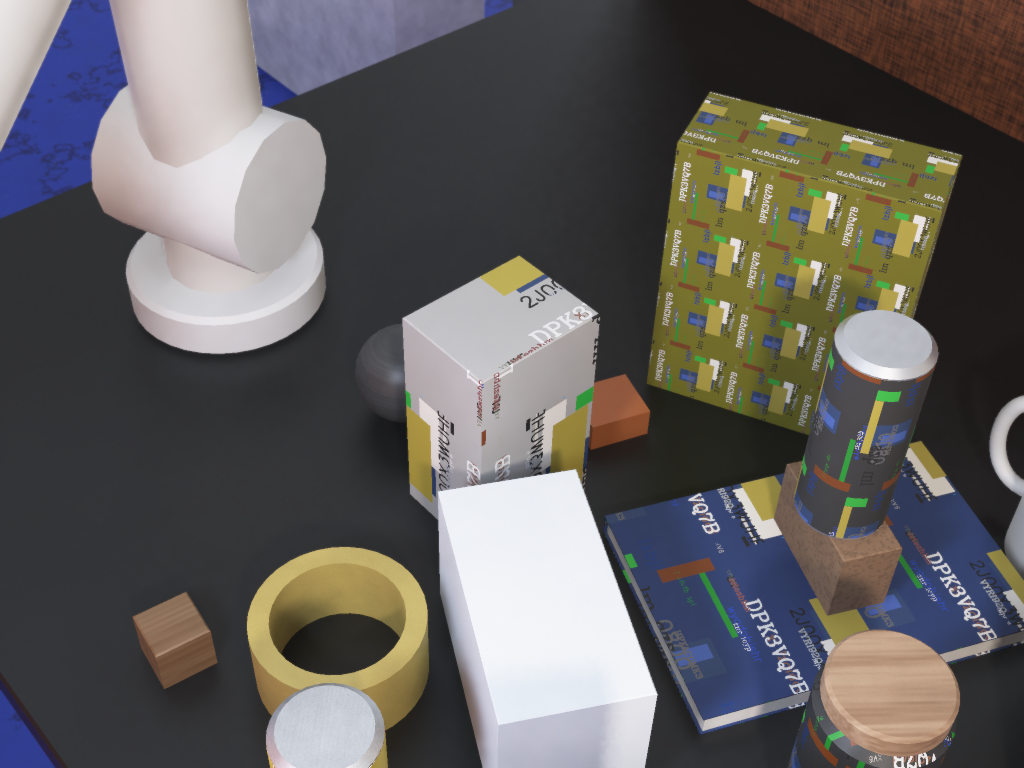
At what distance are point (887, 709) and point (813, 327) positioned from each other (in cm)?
30.9

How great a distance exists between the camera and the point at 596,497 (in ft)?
2.91

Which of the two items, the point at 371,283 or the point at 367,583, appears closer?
the point at 367,583

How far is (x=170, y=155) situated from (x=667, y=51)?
571mm

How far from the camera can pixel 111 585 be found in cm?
82.7

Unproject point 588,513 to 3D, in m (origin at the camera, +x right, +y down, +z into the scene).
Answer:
(0.042, 0.072, 0.752)

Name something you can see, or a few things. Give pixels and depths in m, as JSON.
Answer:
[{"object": "box", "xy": [785, 251], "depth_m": 0.841}]

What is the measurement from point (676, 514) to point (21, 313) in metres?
0.51

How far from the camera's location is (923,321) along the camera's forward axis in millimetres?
1020

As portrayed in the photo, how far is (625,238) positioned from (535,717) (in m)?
0.51

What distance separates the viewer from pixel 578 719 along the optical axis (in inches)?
26.35

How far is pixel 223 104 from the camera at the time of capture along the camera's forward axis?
0.87 metres

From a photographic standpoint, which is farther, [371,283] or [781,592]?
[371,283]

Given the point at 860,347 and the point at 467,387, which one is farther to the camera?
the point at 467,387

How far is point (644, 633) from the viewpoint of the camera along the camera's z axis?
2.660ft

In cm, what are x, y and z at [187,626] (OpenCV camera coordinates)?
(-18.3, 13.7, 76.7)

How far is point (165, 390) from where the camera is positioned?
0.95 metres

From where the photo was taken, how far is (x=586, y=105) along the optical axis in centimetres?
122.1
